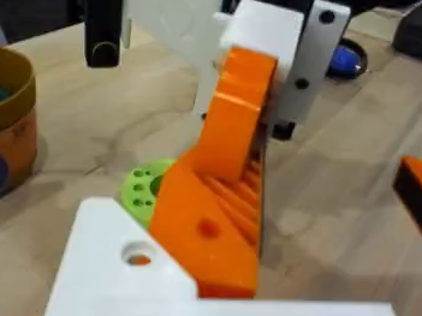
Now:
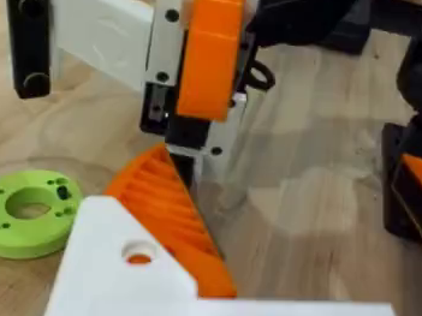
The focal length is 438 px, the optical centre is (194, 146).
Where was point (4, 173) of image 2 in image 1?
[152, 158]
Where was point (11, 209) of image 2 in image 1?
[153, 190]
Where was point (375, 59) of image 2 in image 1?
out of view
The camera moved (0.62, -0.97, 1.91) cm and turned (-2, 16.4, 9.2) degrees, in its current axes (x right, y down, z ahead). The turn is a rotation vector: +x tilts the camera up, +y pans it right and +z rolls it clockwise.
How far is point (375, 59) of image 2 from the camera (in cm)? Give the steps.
In image 1: out of view, so can't triangulate
Depth by eye ≈ 71.8 cm
